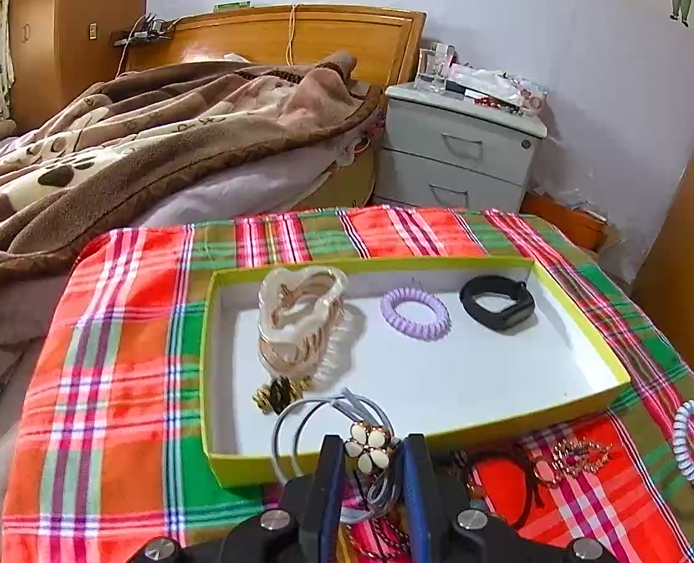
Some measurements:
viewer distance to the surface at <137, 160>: 48.5cm
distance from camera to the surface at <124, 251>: 32.8cm
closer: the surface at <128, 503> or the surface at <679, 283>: The surface at <128, 503>
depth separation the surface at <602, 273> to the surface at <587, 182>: 76.1cm
